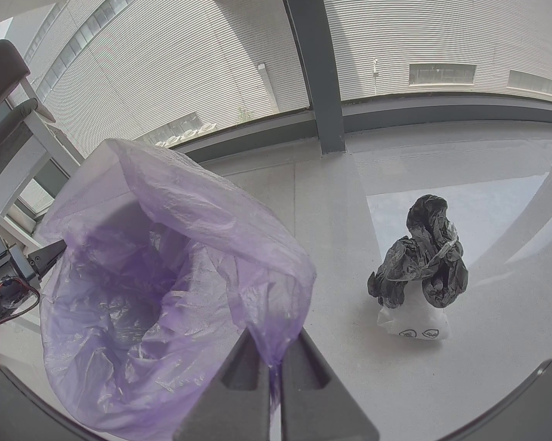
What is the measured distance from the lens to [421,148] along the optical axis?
419 mm

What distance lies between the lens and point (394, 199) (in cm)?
36.6

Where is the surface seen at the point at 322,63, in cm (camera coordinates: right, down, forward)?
(9.5, -31.2, 32.6)

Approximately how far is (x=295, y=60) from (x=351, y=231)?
1.530 feet

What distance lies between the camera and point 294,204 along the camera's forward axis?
43.7cm

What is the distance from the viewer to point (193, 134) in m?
0.663

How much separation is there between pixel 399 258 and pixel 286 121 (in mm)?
490

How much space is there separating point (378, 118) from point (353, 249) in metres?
0.393

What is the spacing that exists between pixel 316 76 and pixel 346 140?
0.212 m

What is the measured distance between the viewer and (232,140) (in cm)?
59.4

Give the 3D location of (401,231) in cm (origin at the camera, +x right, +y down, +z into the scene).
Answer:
(22.6, 2.2, 32.5)

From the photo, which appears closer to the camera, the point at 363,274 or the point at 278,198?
the point at 363,274

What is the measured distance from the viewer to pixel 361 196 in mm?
393

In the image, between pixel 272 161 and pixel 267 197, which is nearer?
pixel 267 197

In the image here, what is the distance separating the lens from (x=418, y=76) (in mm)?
418

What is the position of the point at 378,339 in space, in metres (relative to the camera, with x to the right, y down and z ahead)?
(0.146, 0.171, 0.244)

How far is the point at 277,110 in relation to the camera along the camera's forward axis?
1.884 feet

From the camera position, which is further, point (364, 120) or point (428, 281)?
point (364, 120)

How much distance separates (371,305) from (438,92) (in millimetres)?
649

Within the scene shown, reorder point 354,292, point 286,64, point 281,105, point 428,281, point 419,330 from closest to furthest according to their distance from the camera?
point 428,281 → point 419,330 → point 354,292 → point 286,64 → point 281,105

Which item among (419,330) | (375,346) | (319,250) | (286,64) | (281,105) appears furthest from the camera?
(281,105)

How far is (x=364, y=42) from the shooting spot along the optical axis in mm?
379

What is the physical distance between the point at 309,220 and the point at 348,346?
9.41 inches
